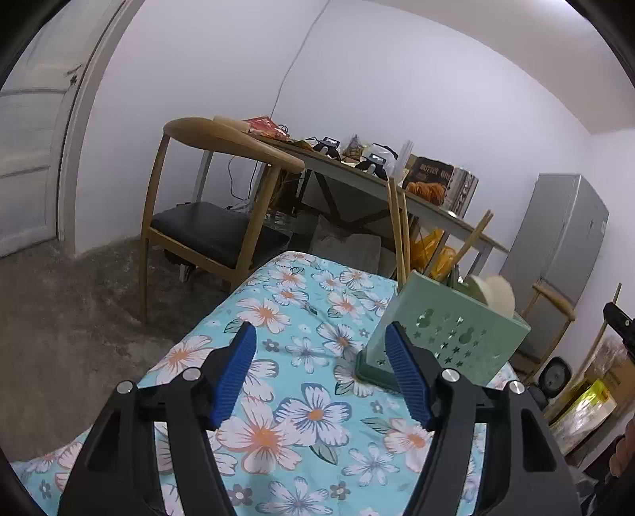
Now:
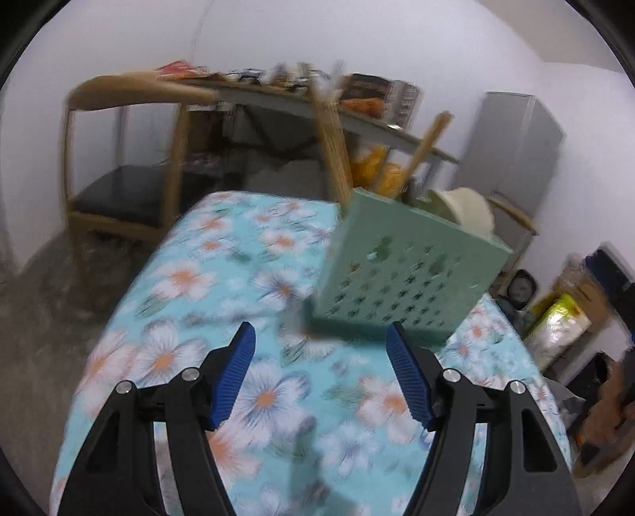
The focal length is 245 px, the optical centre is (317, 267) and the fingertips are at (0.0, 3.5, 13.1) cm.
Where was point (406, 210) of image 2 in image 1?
[448, 291]
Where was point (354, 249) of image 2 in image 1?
[405, 316]
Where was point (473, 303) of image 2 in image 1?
[494, 371]
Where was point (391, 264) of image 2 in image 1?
[429, 331]
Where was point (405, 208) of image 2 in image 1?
[447, 289]
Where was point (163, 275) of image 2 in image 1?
[247, 307]
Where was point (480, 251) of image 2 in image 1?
[502, 327]
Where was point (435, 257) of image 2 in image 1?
[465, 329]
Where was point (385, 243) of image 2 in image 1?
[428, 315]
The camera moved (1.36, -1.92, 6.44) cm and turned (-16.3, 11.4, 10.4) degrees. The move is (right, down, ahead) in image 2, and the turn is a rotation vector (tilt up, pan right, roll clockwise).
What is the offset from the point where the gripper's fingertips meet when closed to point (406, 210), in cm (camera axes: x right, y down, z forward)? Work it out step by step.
Same point in image 1: (448, 291)
Lens distortion: too large to triangulate
Depth ≈ 16.6 cm
Right of the camera ≈ 6.5 cm
Down from the camera ≈ -4.1 cm
From the fingertips = (right, down, depth) − fingertips = (6.5, -4.1, 16.6) − (0.0, 3.5, 13.1) = (6.5, -7.6, 3.5) cm
Between the fingers? no
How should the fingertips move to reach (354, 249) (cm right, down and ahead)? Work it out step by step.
Same point in image 1: (405, 316)
Lens distortion: too large to triangulate
Depth ≈ 18.4 cm
Right of the camera = (x − centre x) × depth ÷ focal length = (354 − 317) × 18.4 ÷ 245 = 2.8 cm
Down from the camera = (y − centre y) × depth ÷ focal length = (249 − 267) × 18.4 ÷ 245 = -1.4 cm
From the fingertips = (right, down, depth) − fingertips = (2.8, -1.4, 18.4) − (0.0, 3.5, 13.1) = (2.8, -4.9, 5.3) cm
Between the fingers? no
